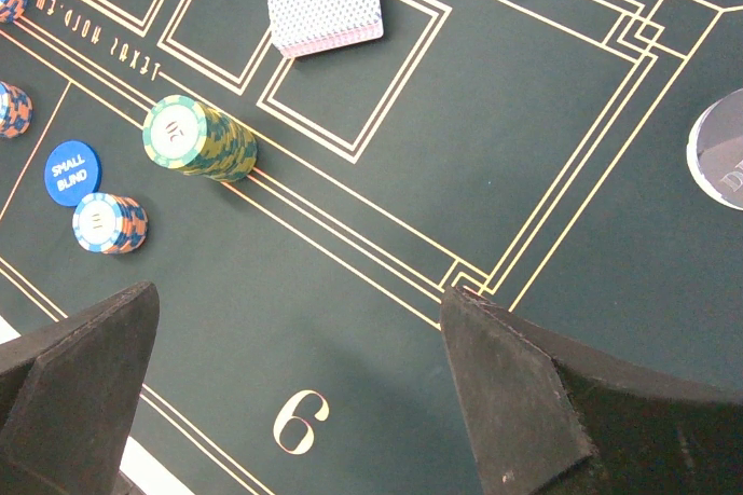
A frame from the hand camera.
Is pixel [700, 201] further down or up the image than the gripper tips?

up

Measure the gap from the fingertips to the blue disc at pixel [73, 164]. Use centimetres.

26.9

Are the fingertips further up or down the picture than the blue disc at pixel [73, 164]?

down

